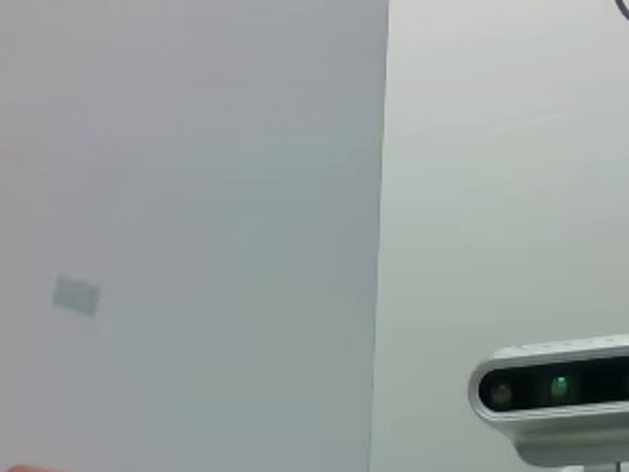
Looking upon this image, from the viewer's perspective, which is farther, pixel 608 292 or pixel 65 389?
pixel 608 292

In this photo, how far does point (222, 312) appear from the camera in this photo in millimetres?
863

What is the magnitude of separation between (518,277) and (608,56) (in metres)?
0.429

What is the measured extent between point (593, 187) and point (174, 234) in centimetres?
163.7

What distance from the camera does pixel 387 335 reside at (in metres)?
2.379

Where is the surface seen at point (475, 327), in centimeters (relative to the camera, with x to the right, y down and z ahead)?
(29.3, 16.6, 237.4)

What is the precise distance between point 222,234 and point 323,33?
0.492ft

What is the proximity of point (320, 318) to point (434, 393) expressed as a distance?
153.6cm

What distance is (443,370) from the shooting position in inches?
93.39

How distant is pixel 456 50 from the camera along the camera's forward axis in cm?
241.0

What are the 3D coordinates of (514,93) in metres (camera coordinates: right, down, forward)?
(0.361, -0.257, 2.401)

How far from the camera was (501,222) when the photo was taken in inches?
93.83

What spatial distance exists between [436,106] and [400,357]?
1.514 ft

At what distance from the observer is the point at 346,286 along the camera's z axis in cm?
87.1

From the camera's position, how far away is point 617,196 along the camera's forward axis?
93.88 inches

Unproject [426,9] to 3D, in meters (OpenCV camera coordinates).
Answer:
(0.202, -0.409, 2.420)

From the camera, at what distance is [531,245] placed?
93.67 inches

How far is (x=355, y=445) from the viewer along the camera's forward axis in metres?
0.864

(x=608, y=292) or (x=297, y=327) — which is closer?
(x=297, y=327)

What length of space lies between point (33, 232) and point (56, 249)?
1.9 centimetres
